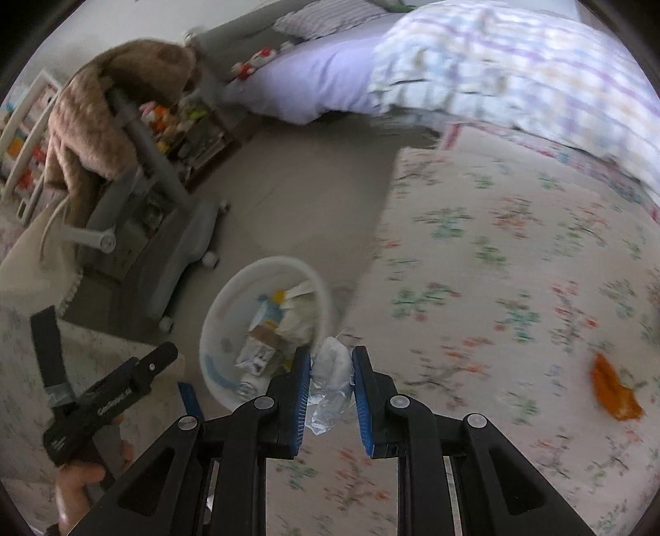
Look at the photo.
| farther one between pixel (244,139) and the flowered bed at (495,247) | pixel (244,139) |
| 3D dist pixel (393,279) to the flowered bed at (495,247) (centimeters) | 9.8 |
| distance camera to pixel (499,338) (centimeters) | 15.9 |
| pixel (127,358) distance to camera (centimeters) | 43.5 |
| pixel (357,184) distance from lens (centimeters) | 74.6 |
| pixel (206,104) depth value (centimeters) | 102.8 |
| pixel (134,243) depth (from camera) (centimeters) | 118.4 |
